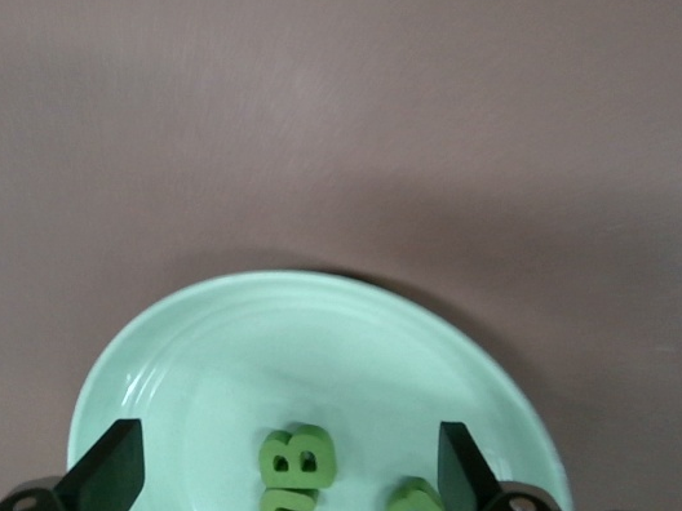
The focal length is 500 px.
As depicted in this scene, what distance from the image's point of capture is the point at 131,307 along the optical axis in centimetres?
21.8

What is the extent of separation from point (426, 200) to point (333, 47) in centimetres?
6.6

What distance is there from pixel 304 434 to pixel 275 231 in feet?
0.273

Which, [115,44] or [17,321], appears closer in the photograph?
[115,44]

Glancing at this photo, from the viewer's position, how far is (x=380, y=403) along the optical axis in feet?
0.664

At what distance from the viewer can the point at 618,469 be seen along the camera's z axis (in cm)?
19.4

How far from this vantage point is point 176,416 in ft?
0.718

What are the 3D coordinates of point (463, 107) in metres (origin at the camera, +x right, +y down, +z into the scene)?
(0.044, -0.053, 0.181)

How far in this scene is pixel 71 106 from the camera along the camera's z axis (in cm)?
20.6

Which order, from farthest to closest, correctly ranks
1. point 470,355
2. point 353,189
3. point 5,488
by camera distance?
point 5,488
point 353,189
point 470,355

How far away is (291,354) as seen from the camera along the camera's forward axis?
20.5 centimetres

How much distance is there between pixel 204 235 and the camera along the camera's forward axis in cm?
20.6

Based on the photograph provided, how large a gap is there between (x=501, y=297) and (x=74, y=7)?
20.5 centimetres

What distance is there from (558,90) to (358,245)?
89 millimetres

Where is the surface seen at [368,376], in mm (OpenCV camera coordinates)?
(11, 48, 201)

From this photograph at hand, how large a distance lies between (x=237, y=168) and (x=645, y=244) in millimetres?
153

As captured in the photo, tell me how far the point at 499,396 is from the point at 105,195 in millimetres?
176

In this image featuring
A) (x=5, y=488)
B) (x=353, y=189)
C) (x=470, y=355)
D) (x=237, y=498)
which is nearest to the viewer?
(x=470, y=355)

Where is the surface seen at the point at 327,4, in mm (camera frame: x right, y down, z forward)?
(-5, -92, 182)

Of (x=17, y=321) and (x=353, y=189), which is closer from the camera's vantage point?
(x=353, y=189)

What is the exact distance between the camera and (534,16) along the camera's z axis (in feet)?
0.565

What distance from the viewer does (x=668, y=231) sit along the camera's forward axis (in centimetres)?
17.7

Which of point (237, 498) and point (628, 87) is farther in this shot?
point (237, 498)
